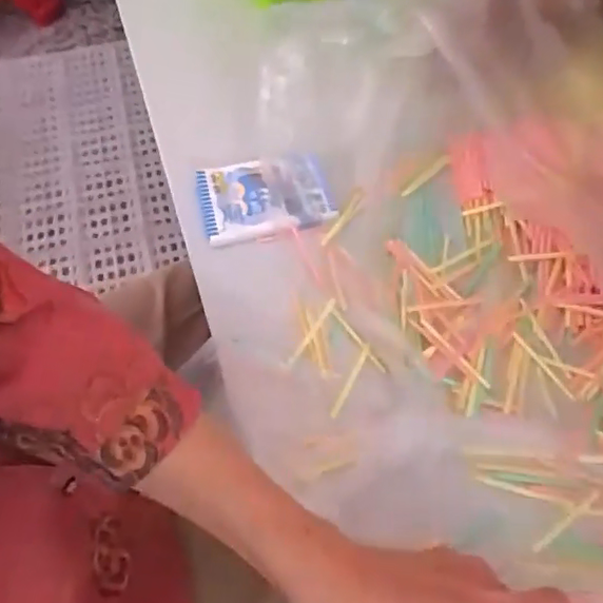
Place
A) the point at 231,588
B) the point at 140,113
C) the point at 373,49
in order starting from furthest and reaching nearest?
the point at 140,113 → the point at 231,588 → the point at 373,49

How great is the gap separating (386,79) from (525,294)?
18.6cm

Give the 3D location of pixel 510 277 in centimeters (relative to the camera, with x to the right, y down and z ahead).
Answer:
(15.3, -2.2, 46.0)

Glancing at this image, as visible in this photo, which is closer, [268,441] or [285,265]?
[268,441]

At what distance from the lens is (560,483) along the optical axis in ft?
1.34

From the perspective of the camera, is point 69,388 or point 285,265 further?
point 285,265

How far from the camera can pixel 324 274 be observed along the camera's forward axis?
450 mm

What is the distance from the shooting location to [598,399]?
1.400 feet

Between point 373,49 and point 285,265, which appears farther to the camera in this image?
point 285,265

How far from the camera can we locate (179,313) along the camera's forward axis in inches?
25.51

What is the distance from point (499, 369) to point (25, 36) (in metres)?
1.40

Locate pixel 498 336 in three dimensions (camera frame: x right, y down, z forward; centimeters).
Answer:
(13.6, 2.0, 44.2)

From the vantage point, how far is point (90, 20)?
1.39 m

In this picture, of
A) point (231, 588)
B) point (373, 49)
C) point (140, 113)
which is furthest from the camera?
point (140, 113)

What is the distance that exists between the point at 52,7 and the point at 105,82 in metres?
0.74

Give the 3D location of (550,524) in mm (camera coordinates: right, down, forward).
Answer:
(146, 126, 397)

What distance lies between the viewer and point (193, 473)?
1.010ft

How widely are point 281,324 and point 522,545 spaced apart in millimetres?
196

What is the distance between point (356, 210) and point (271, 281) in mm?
90

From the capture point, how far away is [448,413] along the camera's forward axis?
1.362 ft

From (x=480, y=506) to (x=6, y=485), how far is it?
277 mm

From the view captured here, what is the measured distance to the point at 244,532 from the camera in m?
0.31

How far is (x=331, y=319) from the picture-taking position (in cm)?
43.7
